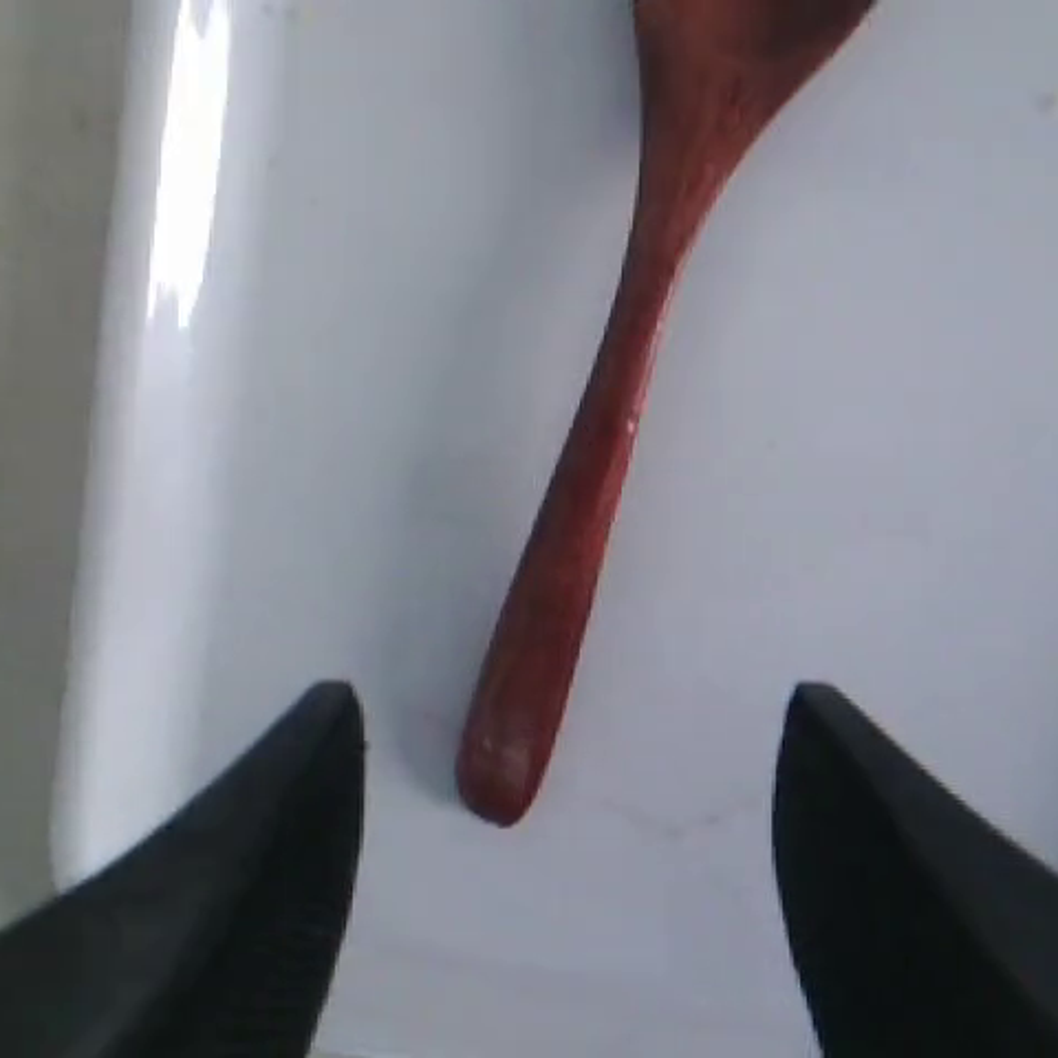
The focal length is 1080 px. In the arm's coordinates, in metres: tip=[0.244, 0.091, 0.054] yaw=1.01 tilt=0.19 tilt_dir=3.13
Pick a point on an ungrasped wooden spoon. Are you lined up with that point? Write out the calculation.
Ungrasped wooden spoon: at (609, 441)
Spot straight below the gripper: (614, 593)
Error right in the image ≈ -0.002 m
Error up in the image ≈ 0.027 m
Image right, in the arm's axes = (cos(yaw), sin(yaw)) = (cos(1.01), sin(1.01)) = (0.532, 0.847)
Image up, in the arm's axes = (-sin(yaw), cos(yaw)) = (-0.847, 0.532)
Move = error right × image right + error up × image up = -0.002 × (0.532, 0.847) + 0.027 × (-0.847, 0.532) = (-0.024, 0.013) m
Goal = tip + move = (0.244, 0.091) + (-0.024, 0.013) = (0.220, 0.104) m
Length of the move = √((-0.024)² + 0.013²) = 0.027 m
Lined up (within 0.02 m)? 0.027 ≥ 0.02, so no
